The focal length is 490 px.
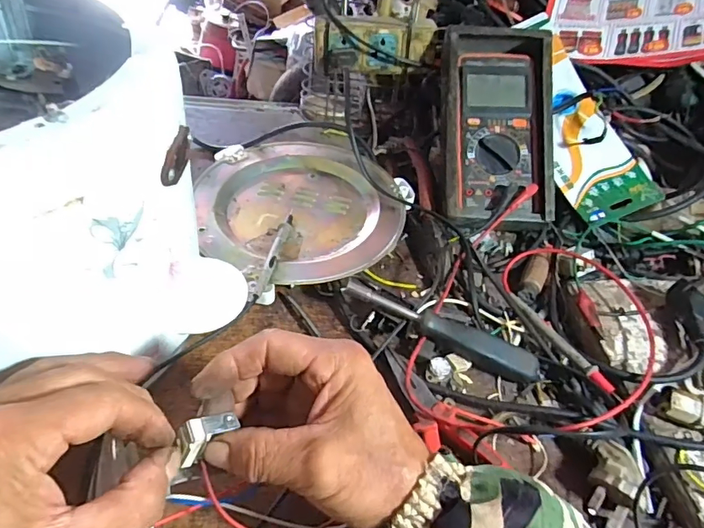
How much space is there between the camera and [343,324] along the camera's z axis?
1.358 ft

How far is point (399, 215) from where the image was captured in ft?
1.57

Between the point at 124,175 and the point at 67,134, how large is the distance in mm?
33

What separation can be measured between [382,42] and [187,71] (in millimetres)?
2092

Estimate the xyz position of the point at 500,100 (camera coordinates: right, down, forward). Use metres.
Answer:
(0.157, -0.173, 0.513)

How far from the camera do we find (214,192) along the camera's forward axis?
1.616 feet

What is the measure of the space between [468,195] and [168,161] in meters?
0.32

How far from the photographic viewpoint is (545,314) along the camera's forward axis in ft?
1.45

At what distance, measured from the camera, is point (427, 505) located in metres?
0.23

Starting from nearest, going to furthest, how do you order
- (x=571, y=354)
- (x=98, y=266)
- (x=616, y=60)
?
(x=98, y=266) < (x=571, y=354) < (x=616, y=60)

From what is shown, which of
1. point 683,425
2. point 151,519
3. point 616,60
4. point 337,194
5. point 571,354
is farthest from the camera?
point 616,60

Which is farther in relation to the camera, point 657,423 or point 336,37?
point 336,37

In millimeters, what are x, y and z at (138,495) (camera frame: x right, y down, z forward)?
(-90, 98, 207)

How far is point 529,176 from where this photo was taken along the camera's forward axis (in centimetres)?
49.3

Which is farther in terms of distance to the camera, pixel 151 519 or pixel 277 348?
pixel 277 348

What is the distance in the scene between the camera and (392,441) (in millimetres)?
242

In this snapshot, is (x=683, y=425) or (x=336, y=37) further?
(x=336, y=37)

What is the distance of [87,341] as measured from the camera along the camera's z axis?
27.6cm

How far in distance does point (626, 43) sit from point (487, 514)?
58.0 centimetres

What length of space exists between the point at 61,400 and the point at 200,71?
2.43 meters

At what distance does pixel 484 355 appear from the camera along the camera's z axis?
0.38m

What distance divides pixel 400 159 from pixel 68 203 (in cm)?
42.3

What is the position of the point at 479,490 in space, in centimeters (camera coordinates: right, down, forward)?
(6.2, 11.0, 24.0)
